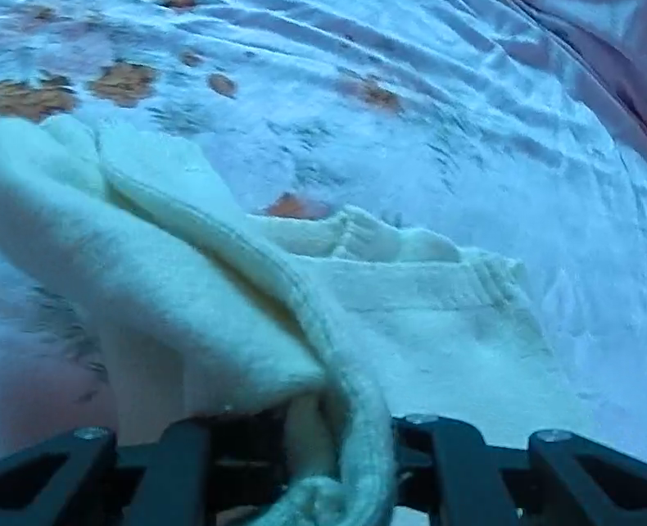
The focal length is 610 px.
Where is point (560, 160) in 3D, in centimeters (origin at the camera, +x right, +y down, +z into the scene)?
(22.5, -9.6, 54.2)

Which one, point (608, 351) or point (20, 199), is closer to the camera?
point (20, 199)

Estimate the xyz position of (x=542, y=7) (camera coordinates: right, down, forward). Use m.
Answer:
(0.289, -0.334, 0.716)

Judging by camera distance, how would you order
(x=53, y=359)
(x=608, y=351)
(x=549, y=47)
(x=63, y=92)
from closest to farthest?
(x=53, y=359), (x=63, y=92), (x=608, y=351), (x=549, y=47)

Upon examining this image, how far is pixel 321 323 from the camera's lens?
12.4cm

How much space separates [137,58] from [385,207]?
0.624 feet

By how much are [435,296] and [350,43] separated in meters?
0.27

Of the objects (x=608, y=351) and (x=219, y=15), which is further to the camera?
(x=219, y=15)

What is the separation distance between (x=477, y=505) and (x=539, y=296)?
0.34m

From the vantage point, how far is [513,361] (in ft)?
1.11

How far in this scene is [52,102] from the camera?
1.014 ft

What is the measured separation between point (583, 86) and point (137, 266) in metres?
0.70

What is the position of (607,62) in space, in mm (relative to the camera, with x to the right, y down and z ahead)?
(362, -254, 688)

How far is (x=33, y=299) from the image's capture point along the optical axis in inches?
9.44

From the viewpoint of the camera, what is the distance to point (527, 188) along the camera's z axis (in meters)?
0.48

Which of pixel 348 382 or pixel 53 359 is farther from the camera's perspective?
pixel 53 359

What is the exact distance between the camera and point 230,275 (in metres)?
0.13

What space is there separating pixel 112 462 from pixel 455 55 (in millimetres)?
589

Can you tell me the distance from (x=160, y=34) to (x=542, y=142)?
0.36 metres

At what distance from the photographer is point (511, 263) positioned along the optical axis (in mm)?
379

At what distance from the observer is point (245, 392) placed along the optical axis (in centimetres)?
11.4

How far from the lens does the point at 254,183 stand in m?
0.35

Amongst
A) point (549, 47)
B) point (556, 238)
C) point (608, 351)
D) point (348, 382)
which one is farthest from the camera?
point (549, 47)
